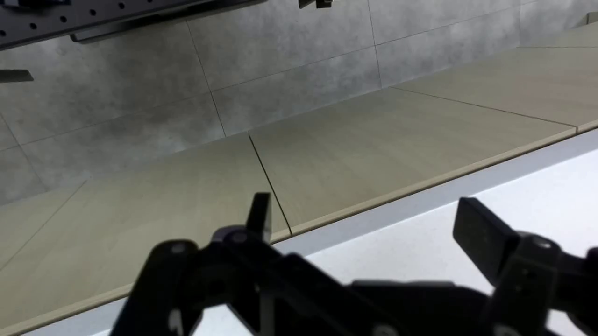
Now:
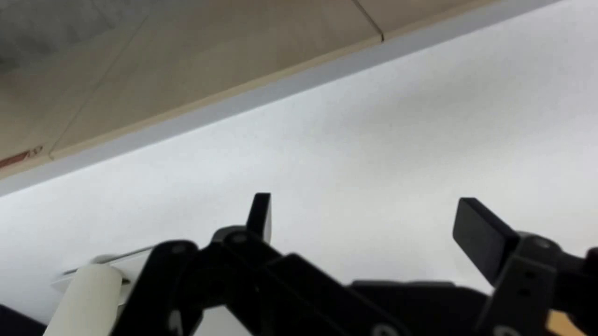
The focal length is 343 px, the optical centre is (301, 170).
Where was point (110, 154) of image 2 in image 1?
out of view
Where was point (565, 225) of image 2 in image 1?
out of view
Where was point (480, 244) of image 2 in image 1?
on the gripper
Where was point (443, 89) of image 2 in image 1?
hidden
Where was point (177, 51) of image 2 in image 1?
[102, 229]
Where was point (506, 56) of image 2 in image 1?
[387, 258]
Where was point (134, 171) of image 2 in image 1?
out of view
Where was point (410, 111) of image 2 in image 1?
hidden
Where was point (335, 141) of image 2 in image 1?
out of view
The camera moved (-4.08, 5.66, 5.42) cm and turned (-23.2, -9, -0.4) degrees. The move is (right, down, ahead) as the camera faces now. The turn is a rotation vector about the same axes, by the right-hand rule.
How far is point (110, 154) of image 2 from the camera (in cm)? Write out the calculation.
Same point in image 1: out of view, so can't triangulate
Depth by eye: about 39.1 cm
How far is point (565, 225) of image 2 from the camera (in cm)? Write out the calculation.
Same point in image 1: out of view, so can't triangulate
Depth by eye: about 57.8 cm
